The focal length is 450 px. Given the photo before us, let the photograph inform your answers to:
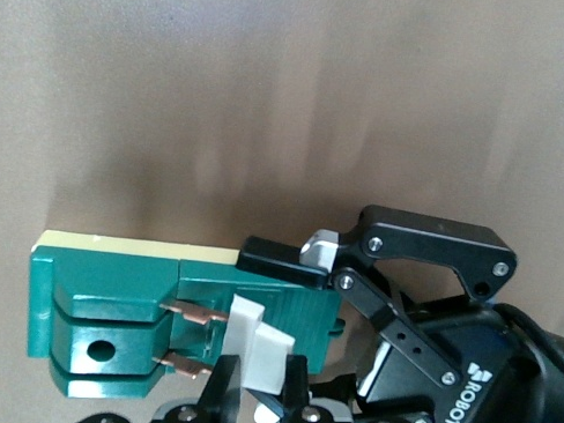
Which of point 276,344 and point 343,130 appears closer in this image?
point 276,344

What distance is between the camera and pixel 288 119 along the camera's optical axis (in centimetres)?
17.9

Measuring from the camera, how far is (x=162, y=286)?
0.155 m

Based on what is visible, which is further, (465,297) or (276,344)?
(465,297)

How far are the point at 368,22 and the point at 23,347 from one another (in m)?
0.195

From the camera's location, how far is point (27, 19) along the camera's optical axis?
15.1 cm

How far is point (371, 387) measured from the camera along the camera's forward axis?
0.602ft

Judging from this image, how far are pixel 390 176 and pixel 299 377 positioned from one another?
0.098 m

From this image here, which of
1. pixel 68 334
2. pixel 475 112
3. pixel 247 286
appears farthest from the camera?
pixel 475 112

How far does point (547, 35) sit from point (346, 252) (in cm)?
12.7

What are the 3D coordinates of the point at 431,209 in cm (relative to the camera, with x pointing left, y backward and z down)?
(-6.9, -20.6, -0.1)

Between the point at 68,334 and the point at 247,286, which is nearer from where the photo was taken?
the point at 68,334

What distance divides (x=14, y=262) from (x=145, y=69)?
0.092 m

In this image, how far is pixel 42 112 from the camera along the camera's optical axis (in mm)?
161

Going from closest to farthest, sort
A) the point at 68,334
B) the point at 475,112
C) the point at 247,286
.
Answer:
1. the point at 68,334
2. the point at 247,286
3. the point at 475,112

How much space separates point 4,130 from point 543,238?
0.244 m

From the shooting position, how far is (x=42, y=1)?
0.492 ft

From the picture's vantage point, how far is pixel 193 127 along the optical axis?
0.567 ft

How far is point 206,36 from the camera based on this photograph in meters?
0.163

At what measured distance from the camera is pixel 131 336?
14.8 centimetres

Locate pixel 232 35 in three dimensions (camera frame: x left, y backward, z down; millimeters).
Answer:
(18, -164, -64)

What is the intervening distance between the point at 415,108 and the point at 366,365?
0.363ft

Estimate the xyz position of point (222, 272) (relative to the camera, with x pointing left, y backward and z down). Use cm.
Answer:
(2.3, -17.1, 2.3)
